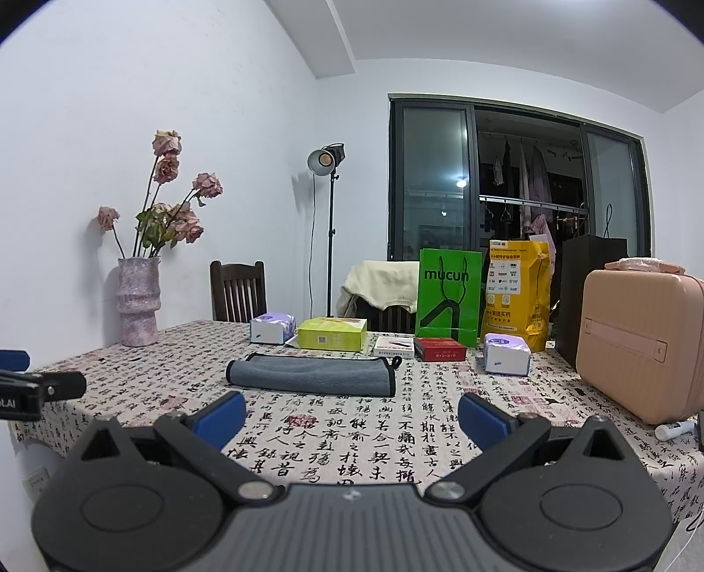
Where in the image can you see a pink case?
(642, 343)

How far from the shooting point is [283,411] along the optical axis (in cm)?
44.0

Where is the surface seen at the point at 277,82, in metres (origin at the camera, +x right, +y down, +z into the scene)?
(-0.448, -1.361, 1.511)

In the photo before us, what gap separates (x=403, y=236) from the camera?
7.494 feet

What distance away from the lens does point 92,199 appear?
23.21 inches

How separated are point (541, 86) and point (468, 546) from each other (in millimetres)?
2975

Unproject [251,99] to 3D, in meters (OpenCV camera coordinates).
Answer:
(-0.506, -1.065, 1.292)

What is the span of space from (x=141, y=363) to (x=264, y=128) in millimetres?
1400

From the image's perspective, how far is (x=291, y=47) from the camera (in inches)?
62.07

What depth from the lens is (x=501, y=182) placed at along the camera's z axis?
9.906 feet

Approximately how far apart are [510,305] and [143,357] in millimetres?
912

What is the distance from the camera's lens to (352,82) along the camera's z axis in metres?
2.06

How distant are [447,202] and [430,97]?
84.2cm

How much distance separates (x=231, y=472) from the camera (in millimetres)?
61

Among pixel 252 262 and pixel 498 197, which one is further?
pixel 498 197

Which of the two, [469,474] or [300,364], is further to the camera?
[300,364]

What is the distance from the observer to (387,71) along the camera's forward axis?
6.575 feet
